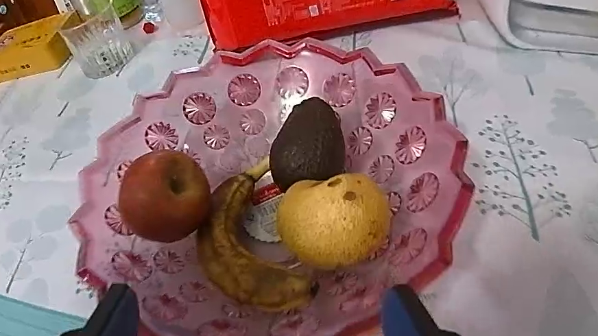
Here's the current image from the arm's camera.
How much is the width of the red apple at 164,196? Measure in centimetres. Measured across, the red apple at 164,196 comes to 6.6 cm.
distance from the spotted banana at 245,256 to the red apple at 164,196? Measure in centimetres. The red apple at 164,196 lies at a distance from the spotted banana at 245,256 of about 6.6 cm.
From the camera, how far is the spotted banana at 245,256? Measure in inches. Along the camera's viewing axis, the spotted banana at 245,256 is 10.4 in out.
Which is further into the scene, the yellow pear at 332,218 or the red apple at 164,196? Of the yellow pear at 332,218 and the red apple at 164,196, the camera is farther from the red apple.
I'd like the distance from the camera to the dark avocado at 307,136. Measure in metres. The z-distance from the camera to the dark avocado at 307,136 is 0.303 m.
